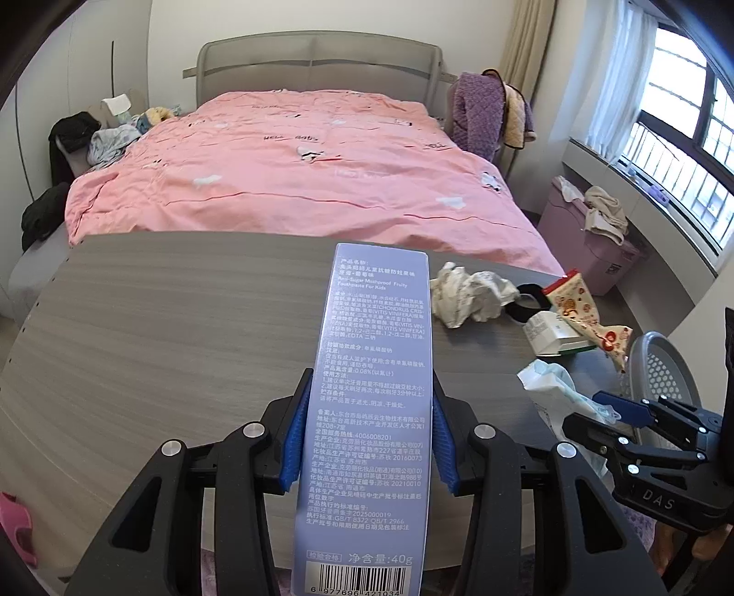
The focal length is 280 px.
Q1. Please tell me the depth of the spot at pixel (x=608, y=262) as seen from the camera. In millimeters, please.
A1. Approximately 1137 millimeters

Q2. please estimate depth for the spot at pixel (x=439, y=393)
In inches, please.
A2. Approximately 3.8 inches

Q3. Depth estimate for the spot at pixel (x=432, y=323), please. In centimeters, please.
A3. Approximately 25.2 centimeters

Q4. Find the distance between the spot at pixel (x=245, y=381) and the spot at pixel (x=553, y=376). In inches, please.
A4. Approximately 8.3 inches

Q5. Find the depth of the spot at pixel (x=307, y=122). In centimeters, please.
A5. Approximately 102.8 centimeters

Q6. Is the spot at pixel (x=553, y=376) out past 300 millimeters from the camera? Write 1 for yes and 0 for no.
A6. 0

